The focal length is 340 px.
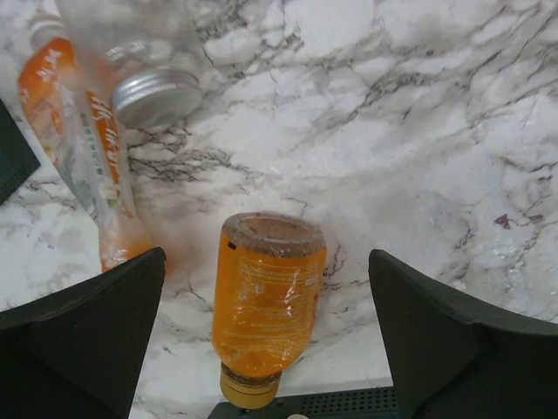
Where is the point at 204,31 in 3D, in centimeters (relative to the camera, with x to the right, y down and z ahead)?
(-5.4, -12.6, 23.5)

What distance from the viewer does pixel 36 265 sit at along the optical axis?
0.30 metres

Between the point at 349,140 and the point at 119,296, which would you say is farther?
the point at 349,140

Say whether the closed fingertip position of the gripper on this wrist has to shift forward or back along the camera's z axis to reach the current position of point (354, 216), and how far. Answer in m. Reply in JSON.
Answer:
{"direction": "forward", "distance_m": 0.072}

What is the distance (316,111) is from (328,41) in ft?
0.14

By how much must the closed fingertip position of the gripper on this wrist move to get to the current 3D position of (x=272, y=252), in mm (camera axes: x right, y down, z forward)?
(2, 1, 26)

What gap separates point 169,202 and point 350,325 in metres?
0.16

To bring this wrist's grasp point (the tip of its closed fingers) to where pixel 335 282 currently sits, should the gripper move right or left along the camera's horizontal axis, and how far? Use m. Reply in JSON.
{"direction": "right", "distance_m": 0.042}

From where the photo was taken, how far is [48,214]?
0.29 m

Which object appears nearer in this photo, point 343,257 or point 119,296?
point 119,296

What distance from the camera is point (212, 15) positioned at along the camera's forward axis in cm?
23.2

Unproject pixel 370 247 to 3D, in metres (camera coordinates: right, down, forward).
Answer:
(0.057, 0.022, 0.221)

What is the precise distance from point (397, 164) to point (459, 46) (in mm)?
75

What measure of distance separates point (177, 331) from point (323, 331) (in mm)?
115

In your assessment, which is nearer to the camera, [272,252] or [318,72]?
[272,252]

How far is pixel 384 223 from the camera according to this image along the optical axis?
0.22 m

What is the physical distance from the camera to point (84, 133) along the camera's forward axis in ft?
0.66

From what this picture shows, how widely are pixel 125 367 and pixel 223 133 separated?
6.55 inches

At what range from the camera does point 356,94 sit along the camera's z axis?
0.21 m

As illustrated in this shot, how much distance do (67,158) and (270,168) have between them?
0.433 ft

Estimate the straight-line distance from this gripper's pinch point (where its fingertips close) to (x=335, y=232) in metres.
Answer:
0.09

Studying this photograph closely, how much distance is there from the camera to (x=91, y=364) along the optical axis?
92 millimetres

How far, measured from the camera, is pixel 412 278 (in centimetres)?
10.6

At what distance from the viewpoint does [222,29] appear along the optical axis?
231mm

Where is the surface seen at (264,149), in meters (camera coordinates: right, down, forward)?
(-0.012, -0.043, 0.232)

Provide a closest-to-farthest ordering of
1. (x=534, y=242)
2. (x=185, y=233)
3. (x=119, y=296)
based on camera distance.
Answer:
(x=119, y=296) → (x=534, y=242) → (x=185, y=233)

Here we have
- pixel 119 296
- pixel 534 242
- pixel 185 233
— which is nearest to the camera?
pixel 119 296
